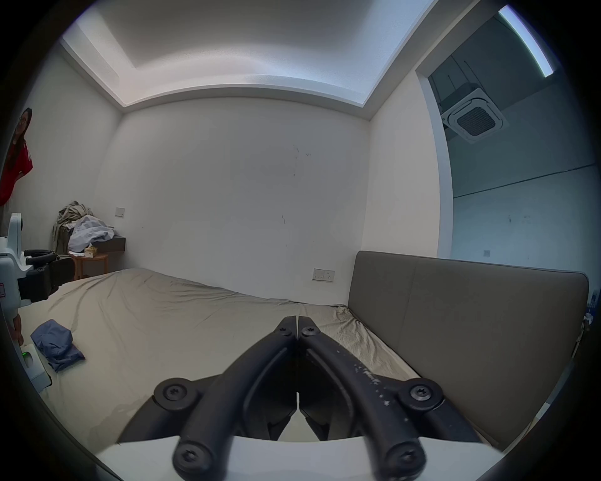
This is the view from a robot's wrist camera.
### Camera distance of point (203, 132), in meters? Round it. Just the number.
1.3

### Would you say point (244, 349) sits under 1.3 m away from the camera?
yep

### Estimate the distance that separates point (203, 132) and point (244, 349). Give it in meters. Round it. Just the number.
1.8

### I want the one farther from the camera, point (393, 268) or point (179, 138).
point (179, 138)

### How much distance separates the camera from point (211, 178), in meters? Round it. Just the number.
1.3

